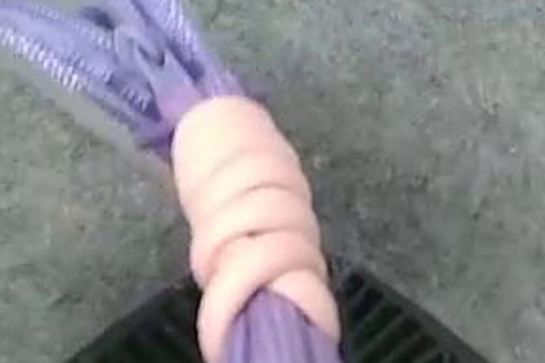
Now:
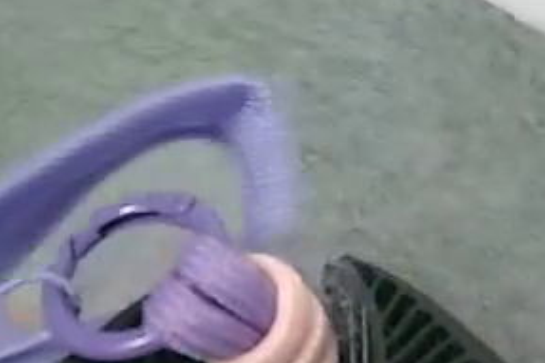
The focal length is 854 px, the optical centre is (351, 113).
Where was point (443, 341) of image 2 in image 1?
on the gripper
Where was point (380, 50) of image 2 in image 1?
out of view
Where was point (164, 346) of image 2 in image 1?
on the gripper
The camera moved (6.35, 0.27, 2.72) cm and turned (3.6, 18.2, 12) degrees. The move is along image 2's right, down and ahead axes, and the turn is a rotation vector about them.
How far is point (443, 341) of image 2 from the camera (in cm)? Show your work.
In image 1: it moves with the camera, so can't triangulate
Estimated depth ≈ 10.4 cm
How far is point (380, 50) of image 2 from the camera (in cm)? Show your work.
In image 1: out of view, so can't triangulate
Estimated depth ≈ 42.5 cm
